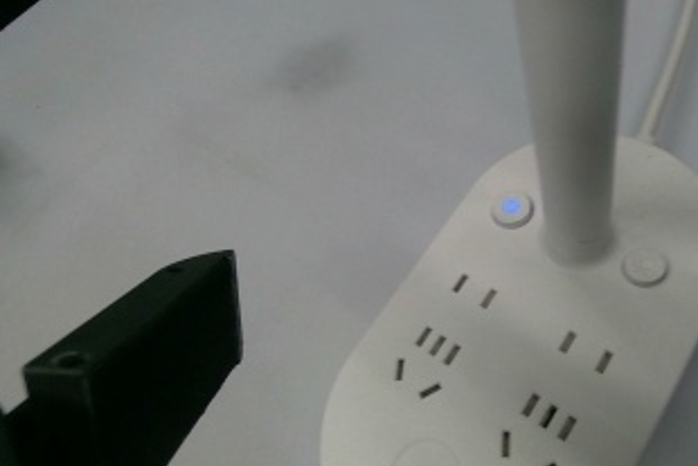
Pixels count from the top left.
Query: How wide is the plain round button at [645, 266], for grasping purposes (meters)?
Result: roughly 0.014 m
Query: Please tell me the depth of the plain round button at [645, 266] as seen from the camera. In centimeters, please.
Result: Roughly 16.3 cm.
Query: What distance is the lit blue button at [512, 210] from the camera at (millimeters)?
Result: 188 mm or so.
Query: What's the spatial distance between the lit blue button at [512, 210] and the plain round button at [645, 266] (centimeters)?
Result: About 5.1 cm apart.
